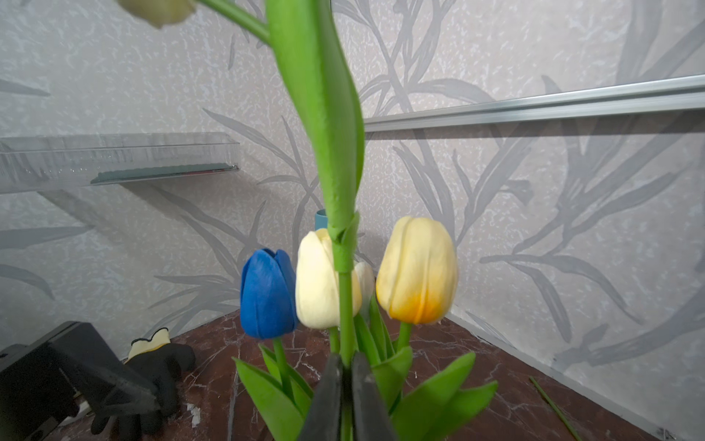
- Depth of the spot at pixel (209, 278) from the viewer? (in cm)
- 64.9 cm
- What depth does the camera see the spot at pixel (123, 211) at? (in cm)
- 52.1 cm
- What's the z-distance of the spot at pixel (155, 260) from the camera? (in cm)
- 57.1 cm
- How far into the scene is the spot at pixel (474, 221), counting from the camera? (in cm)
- 48.7 cm
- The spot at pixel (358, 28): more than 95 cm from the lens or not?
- no
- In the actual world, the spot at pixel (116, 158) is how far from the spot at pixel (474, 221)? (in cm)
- 70.6 cm
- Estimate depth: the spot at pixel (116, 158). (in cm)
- 47.7 cm
